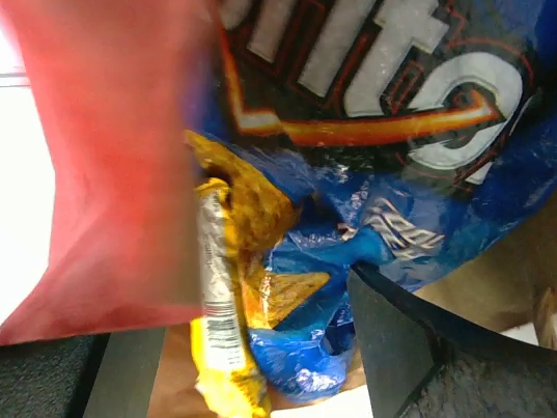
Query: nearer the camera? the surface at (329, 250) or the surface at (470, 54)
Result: surface at (470, 54)
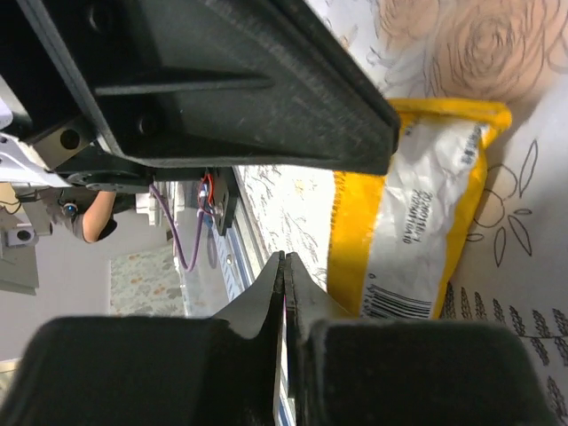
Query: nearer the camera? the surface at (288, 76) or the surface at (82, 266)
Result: surface at (288, 76)
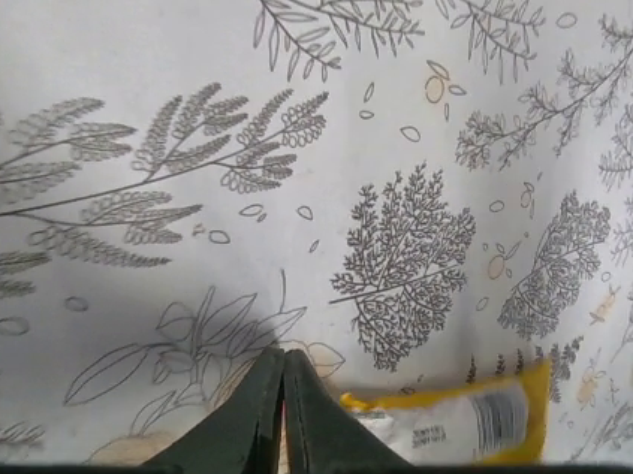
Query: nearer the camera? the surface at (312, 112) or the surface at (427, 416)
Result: surface at (312, 112)
